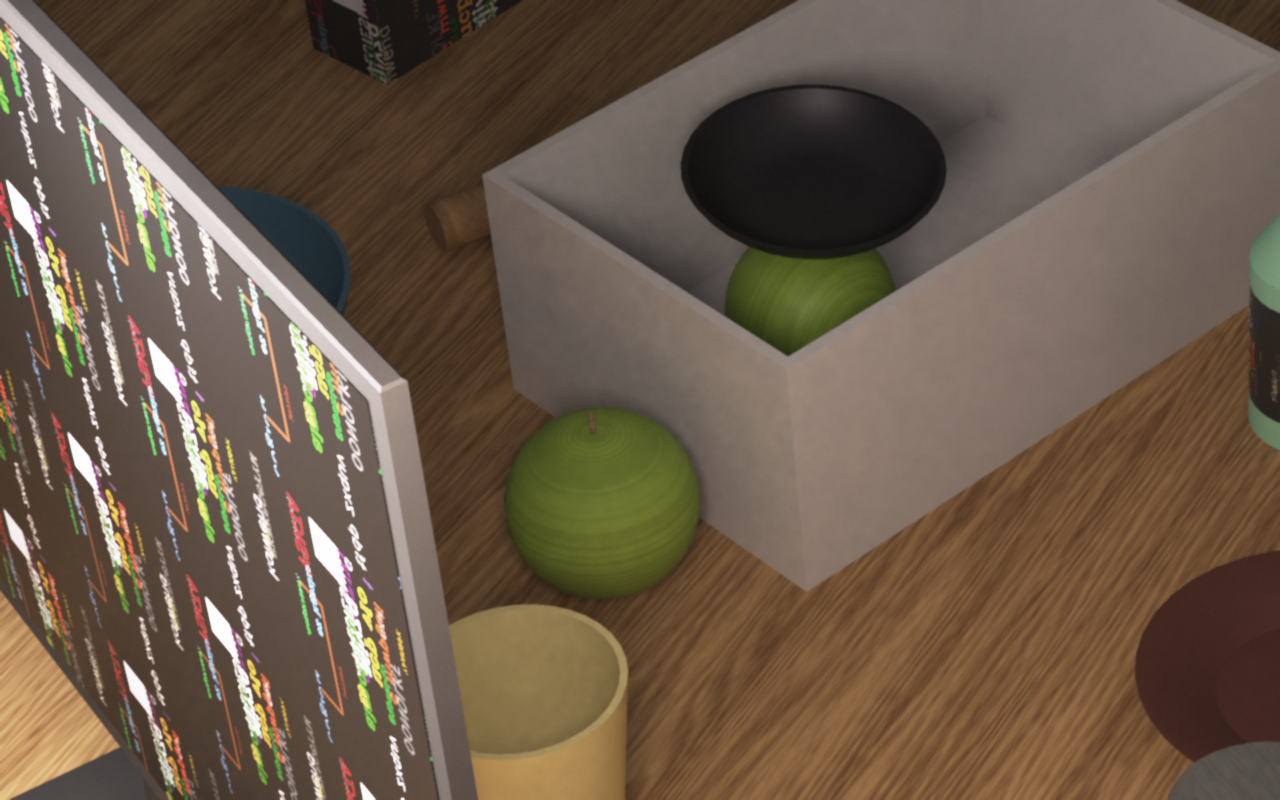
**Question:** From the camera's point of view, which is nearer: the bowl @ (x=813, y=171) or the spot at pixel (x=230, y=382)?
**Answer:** spot at pixel (x=230, y=382)

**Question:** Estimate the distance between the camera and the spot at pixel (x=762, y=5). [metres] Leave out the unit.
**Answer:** 1.95

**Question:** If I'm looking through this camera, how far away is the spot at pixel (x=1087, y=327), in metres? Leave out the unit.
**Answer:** 1.64

